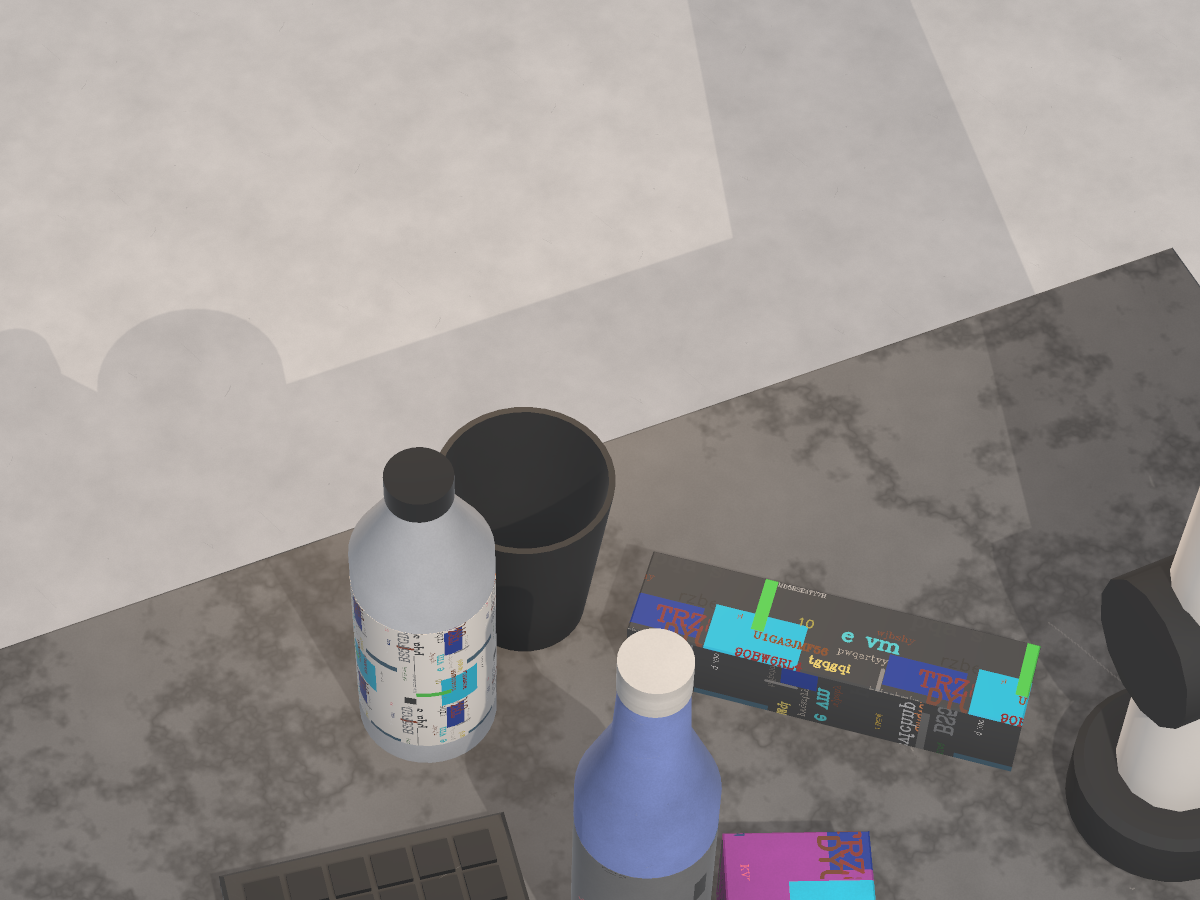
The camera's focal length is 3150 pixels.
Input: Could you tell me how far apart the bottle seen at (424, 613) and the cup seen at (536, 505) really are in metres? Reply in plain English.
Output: About 0.15 meters, straight-line.
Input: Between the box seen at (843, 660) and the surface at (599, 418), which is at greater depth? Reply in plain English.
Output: The surface at (599, 418) sits farther back.
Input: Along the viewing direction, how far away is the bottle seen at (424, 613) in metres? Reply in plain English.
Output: Approximately 1.35 meters.
